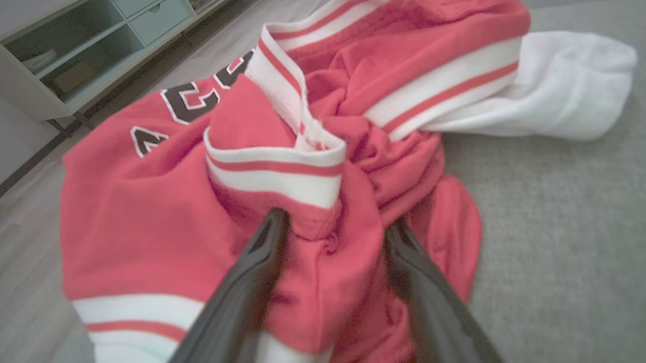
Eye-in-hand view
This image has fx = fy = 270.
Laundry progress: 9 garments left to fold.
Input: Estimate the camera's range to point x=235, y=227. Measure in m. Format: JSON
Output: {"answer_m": 0.100}
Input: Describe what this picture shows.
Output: A crumpled red sports jersey with white stripes lies on a grey fabric surface in front of two dark gripper fingers, with a white cloth to the right and a low cabinet in the background.
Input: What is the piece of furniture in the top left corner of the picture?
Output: It is a low cabinet with open shelves and drawers.
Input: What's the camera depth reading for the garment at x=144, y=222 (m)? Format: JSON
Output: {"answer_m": 0.105}
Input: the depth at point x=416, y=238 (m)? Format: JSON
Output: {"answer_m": 0.083}
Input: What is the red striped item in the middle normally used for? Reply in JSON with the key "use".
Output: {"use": "wearing as clothing"}
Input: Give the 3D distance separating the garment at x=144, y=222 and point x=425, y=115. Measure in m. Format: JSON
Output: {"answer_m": 0.113}
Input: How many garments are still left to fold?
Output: There are 9 garments left to fold.
